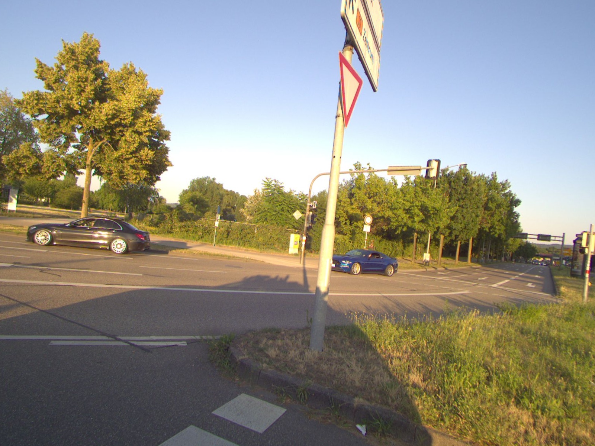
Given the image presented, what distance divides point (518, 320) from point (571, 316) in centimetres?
259

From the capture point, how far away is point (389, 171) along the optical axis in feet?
64.8

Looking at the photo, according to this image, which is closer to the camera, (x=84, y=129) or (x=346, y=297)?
(x=346, y=297)

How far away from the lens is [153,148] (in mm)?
21305

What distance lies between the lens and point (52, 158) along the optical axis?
18833 mm

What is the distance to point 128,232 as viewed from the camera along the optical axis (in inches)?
591

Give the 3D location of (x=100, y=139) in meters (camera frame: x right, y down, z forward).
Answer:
(-12.11, -4.93, 22.25)

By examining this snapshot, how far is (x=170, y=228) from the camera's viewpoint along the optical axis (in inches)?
1240

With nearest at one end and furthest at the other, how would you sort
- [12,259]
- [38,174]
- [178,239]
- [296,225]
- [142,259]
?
[12,259], [142,259], [38,174], [178,239], [296,225]

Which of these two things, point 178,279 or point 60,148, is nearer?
point 178,279

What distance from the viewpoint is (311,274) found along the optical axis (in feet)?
54.8

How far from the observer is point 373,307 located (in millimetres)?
9388

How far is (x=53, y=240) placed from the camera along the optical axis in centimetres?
1418

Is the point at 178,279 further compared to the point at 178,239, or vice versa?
the point at 178,239

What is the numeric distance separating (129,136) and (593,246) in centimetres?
2213

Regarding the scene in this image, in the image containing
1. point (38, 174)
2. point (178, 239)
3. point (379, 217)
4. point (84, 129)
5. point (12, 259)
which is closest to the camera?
point (12, 259)

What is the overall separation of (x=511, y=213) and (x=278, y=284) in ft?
180

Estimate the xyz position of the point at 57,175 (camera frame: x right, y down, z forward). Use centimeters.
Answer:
(-1280, -242, 1909)

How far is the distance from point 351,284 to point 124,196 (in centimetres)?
4026

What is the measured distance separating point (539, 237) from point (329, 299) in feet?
266

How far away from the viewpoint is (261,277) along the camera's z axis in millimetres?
13182

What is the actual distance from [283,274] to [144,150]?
33.2 feet

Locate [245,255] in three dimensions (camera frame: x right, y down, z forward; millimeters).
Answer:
(-3241, 1976, 22861)
